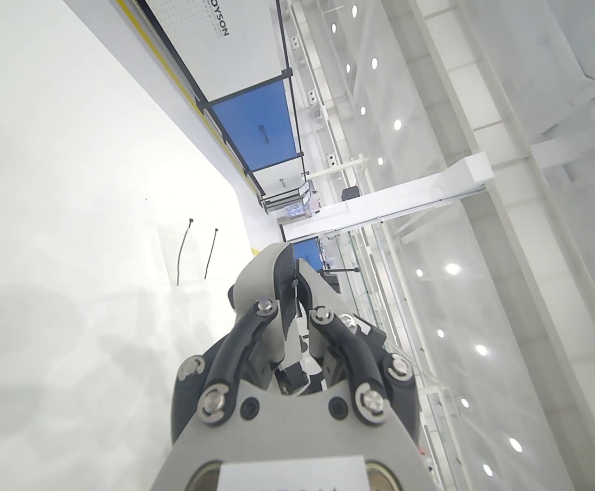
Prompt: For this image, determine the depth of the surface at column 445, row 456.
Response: 3.975 m.

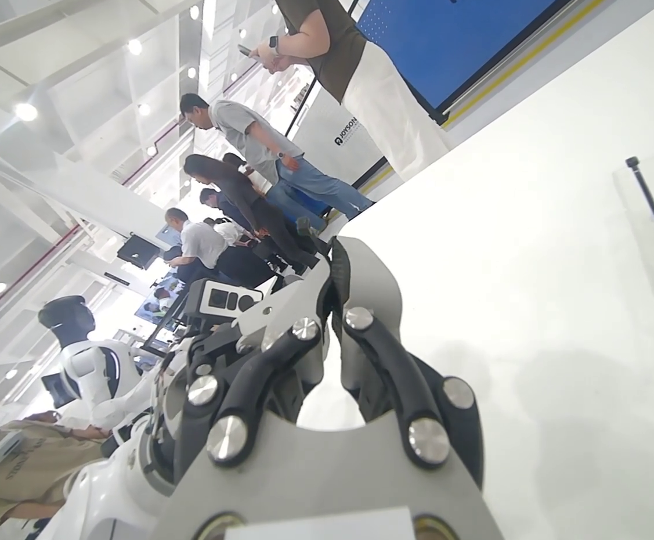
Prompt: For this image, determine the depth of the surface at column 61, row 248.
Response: 3.998 m.

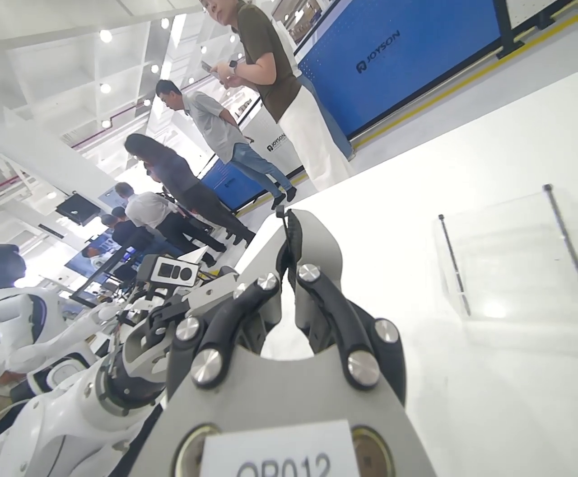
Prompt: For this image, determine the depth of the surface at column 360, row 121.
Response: 2.159 m.

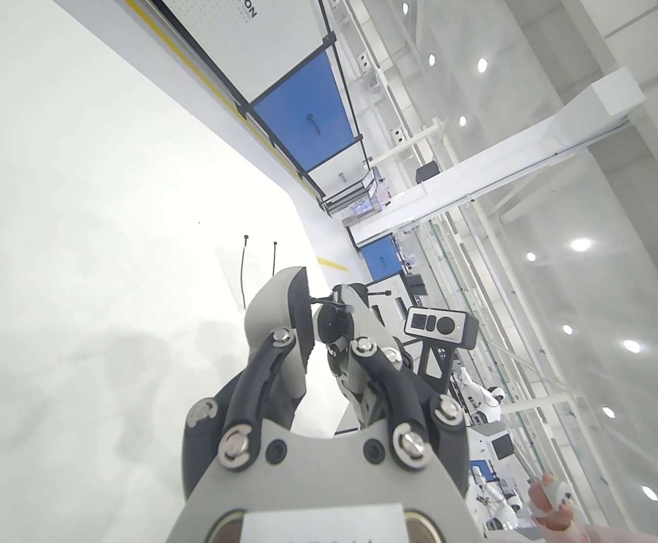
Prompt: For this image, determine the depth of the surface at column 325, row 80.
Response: 1.699 m.

